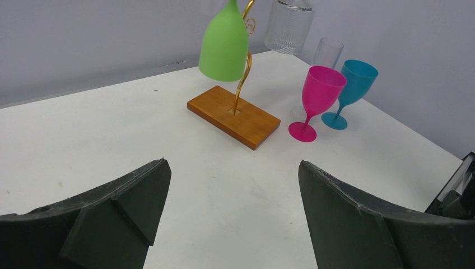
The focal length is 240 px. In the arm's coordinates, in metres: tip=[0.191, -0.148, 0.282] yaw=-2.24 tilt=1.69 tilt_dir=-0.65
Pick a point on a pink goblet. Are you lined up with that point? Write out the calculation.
Pink goblet: at (325, 92)
Spot straight below the gripper: below the picture
Offset right in the picture ≈ 0.199 m
Offset up in the picture ≈ 0.329 m
Picture right, in the arm's axes = (cos(yaw), sin(yaw)) = (cos(-2.24), sin(-2.24)) = (-0.620, -0.784)
Picture up, in the arm's axes = (-sin(yaw), cos(yaw)) = (0.784, -0.620)
Move = offset right × picture right + offset up × picture up = 0.199 × (-0.620, -0.784) + 0.329 × (0.784, -0.620) = (0.135, -0.360) m
Goal = tip + move = (0.191, -0.148) + (0.135, -0.360) = (0.326, -0.508) m
Length of the move = √(0.135² + (-0.360)²) = 0.384 m
Lined up (within 0.02 m)? 0.384 ≥ 0.02, so no
